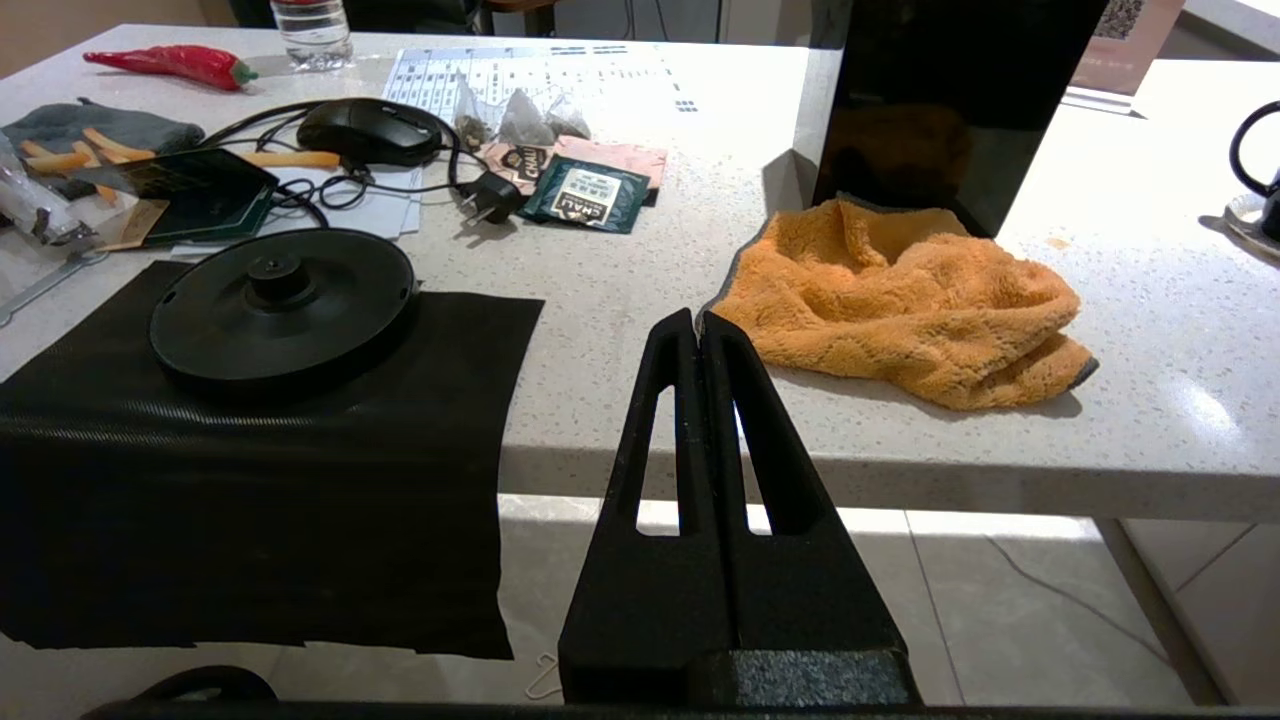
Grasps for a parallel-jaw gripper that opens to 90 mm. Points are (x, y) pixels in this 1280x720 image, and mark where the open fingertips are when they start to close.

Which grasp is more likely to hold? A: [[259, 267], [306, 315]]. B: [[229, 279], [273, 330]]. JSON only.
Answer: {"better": "A", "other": "slips"}

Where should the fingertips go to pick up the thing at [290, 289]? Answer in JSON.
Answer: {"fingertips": [[225, 308], [334, 274]]}

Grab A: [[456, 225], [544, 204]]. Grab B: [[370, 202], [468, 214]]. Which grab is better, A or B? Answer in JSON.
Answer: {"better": "A", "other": "finger_hits_object"}

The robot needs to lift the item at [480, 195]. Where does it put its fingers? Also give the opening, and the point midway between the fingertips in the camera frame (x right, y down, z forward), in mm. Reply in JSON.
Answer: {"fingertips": [[446, 204], [539, 221]], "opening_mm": 69, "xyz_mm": [-100, -110, 449]}

